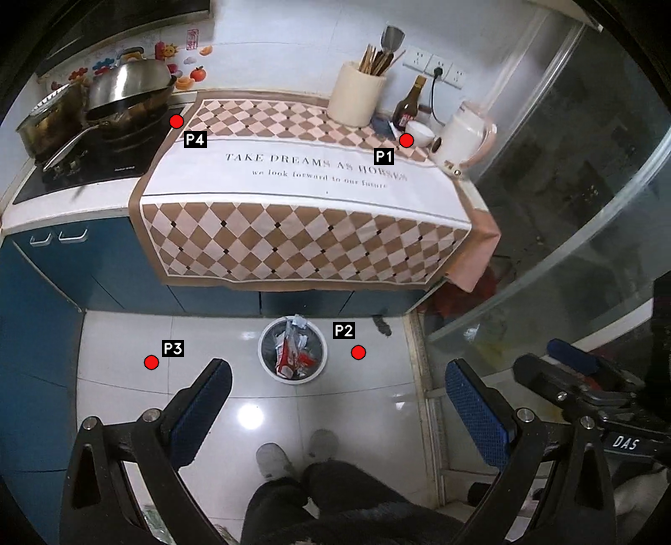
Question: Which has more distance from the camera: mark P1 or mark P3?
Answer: mark P3

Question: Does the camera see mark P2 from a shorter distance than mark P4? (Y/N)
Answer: N

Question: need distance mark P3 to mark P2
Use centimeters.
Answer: 98.0 centimetres

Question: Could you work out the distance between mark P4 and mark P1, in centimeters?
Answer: 76.3 centimetres

